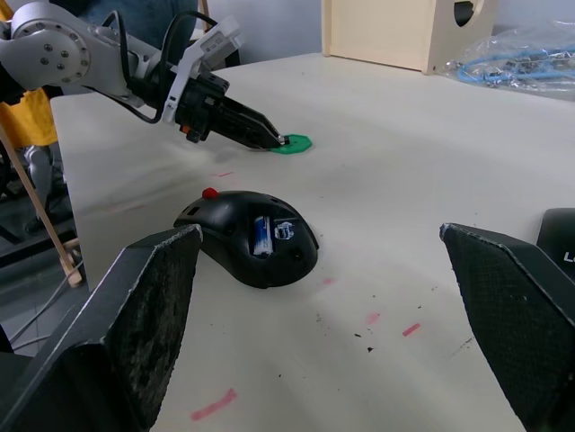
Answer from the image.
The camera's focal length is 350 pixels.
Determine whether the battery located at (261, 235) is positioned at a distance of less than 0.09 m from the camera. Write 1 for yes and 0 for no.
0
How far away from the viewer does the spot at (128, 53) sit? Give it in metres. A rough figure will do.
about 0.33 m
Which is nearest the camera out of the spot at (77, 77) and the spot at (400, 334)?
the spot at (400, 334)
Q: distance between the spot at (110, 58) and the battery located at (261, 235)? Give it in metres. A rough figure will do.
about 0.24 m
